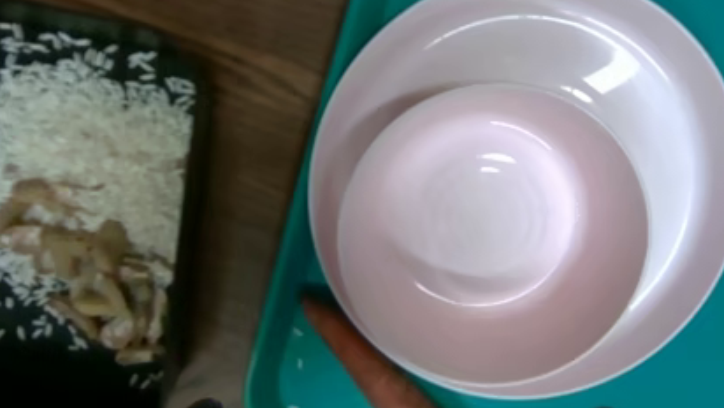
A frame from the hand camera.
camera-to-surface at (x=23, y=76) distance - 0.27 m
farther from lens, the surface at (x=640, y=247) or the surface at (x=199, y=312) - the surface at (x=199, y=312)
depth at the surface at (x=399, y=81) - 0.25 m
